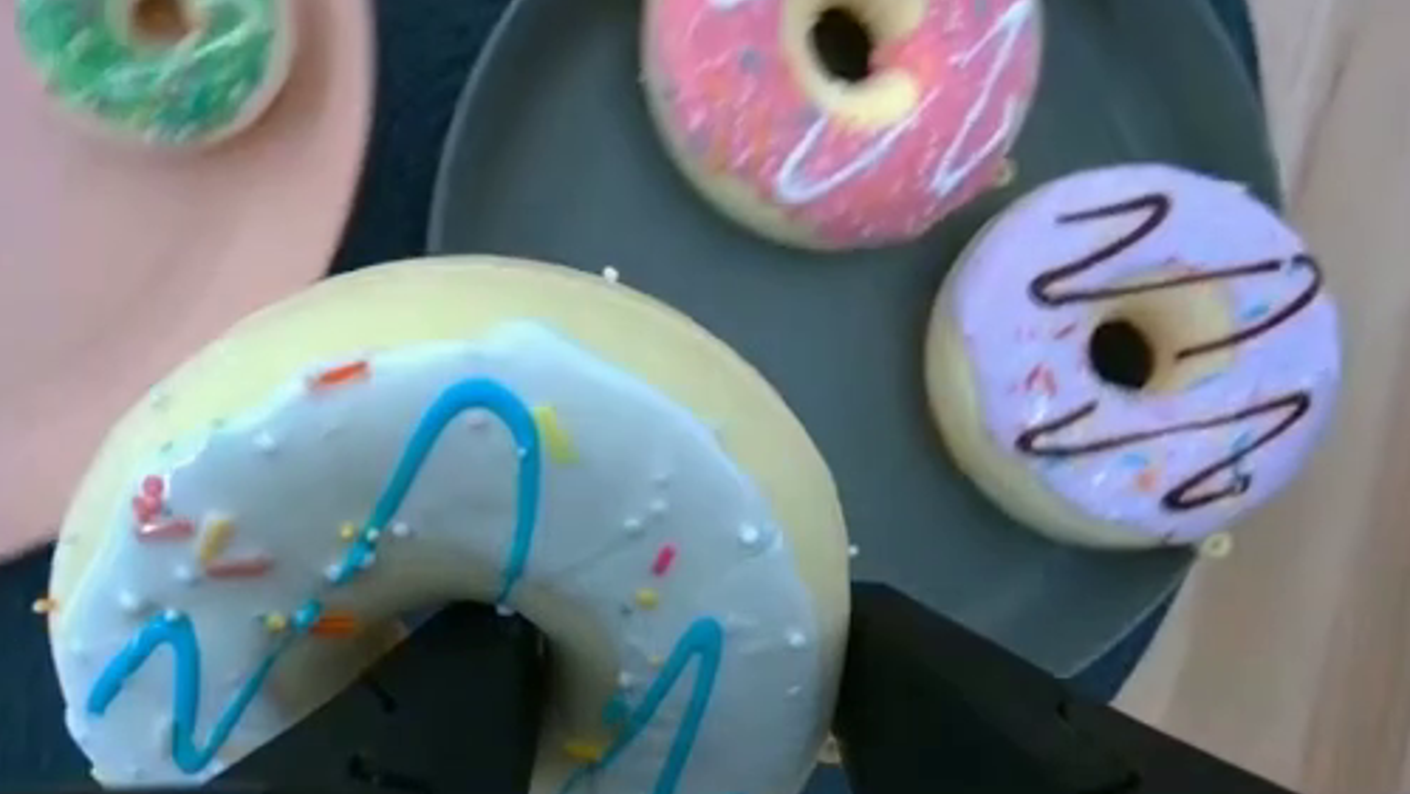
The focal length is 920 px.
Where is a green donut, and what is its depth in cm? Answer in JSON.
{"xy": [153, 7], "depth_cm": 16.9}
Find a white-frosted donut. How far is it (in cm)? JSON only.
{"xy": [467, 430], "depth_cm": 7.4}
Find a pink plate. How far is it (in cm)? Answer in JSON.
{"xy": [26, 258], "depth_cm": 17.2}
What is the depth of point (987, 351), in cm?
18.9
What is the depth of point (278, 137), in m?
0.179
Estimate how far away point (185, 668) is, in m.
0.080
